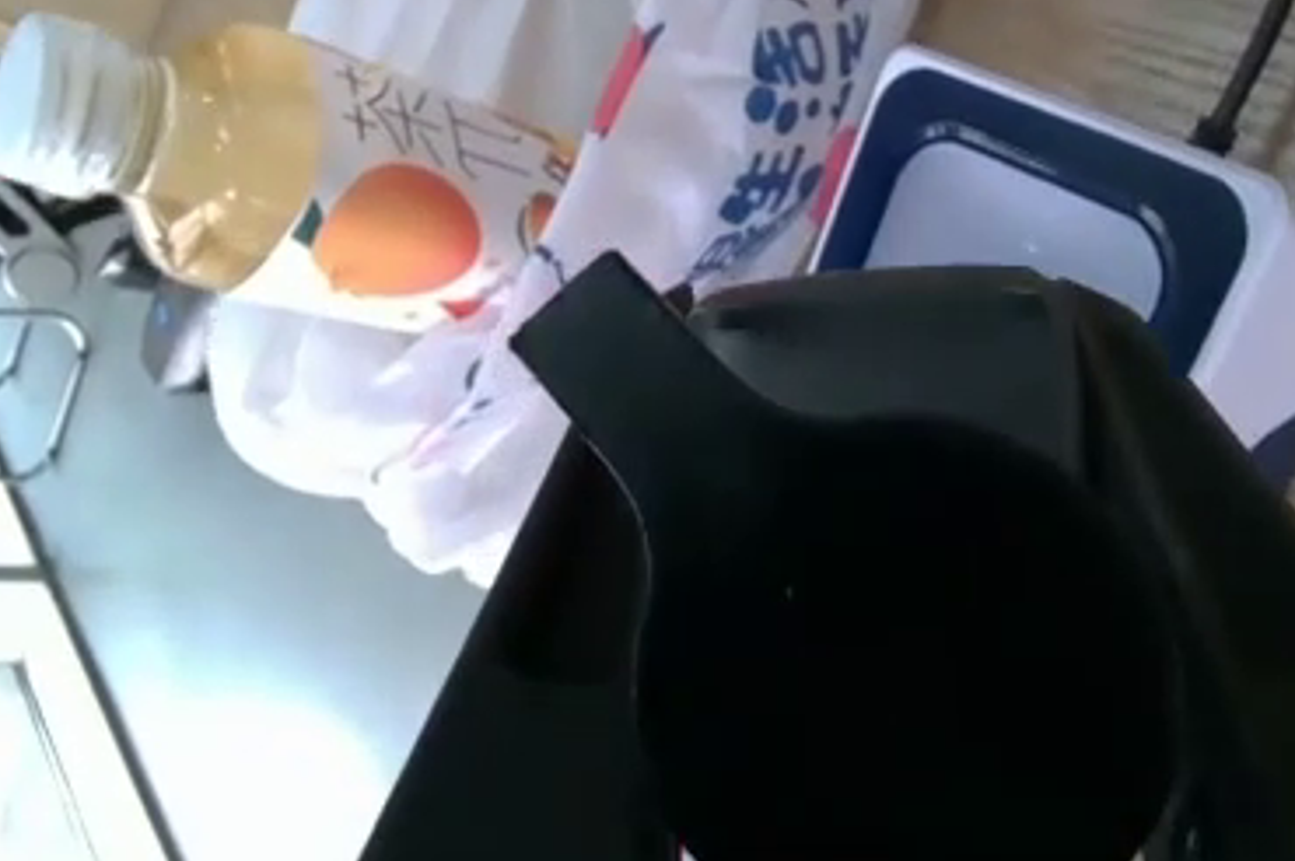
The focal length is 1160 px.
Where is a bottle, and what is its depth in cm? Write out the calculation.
Pixel: (337, 194)
Endpoints: (219, 290), (310, 44)
Span in pixels = √((310 - 219)² + (290 - 44)²) = 262 px
True span ≈ 6.6 cm
Depth = focal length × true span / span in pixels = 1160 × 6.6 / 262 = 29.2 cm
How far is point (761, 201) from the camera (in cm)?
28.9
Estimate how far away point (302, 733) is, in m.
1.779
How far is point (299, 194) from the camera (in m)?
0.277
